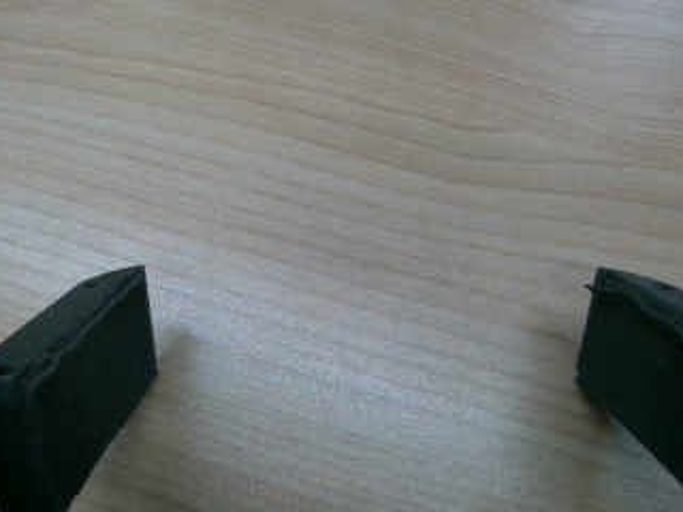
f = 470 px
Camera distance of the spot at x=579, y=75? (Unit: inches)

5.4 in.

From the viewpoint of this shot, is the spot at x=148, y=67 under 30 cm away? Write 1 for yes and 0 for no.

1

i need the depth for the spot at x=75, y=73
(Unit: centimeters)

13.5 cm.

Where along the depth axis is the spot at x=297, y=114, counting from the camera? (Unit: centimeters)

13.0 cm.

